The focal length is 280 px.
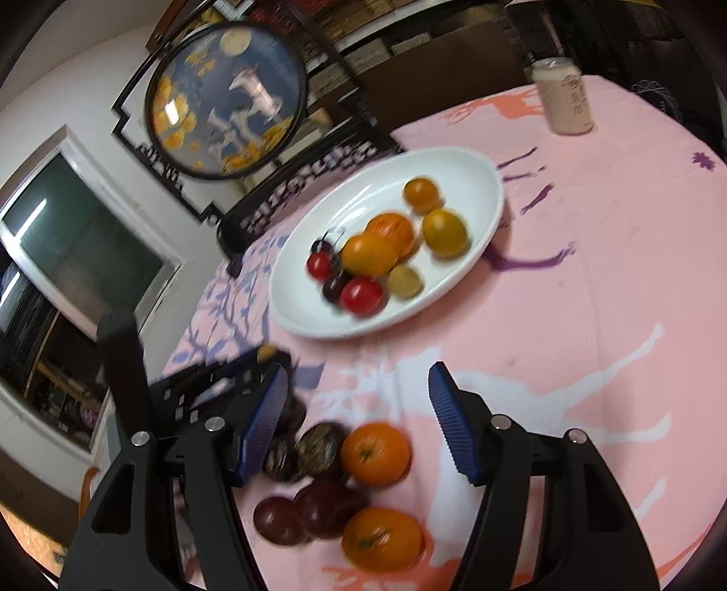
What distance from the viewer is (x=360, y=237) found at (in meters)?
0.205

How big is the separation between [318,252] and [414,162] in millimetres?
165

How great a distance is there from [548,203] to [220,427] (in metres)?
0.261

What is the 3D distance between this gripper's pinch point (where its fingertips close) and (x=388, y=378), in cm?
6.3

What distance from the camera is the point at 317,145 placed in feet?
1.402

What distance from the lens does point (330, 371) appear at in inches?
8.65

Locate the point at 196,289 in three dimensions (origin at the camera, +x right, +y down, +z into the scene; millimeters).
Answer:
(-830, -37, 1243)

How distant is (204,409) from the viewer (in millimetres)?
155

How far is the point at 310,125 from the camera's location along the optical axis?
1.049 metres

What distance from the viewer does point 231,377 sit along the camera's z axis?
0.208 meters

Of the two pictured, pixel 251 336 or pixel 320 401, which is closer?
pixel 320 401

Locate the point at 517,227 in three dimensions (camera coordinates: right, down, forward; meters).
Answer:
(0.127, -0.055, 0.195)

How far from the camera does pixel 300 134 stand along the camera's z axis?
109.9 centimetres

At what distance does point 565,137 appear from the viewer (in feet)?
0.726

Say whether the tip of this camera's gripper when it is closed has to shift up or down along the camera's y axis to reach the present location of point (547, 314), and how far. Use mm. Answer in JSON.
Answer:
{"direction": "up", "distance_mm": 26}

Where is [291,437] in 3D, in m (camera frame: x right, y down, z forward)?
(-0.050, 0.103, 0.182)

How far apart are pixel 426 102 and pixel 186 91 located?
2.921 feet

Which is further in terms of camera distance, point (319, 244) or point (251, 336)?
point (251, 336)

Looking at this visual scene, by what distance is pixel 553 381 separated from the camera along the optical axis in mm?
120

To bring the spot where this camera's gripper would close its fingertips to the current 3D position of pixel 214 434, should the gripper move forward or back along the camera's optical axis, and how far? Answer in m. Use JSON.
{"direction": "back", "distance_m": 0.061}

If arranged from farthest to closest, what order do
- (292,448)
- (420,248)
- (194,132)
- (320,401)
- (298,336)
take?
(194,132) → (298,336) → (420,248) → (320,401) → (292,448)

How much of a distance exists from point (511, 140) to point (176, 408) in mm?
438

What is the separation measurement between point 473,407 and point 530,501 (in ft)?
0.248

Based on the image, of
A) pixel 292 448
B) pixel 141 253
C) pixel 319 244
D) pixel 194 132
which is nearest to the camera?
pixel 292 448

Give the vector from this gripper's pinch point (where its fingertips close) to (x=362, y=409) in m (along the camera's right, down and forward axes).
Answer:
(0.000, 0.041, 0.053)

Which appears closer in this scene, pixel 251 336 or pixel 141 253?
pixel 251 336

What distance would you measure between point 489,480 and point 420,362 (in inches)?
4.76
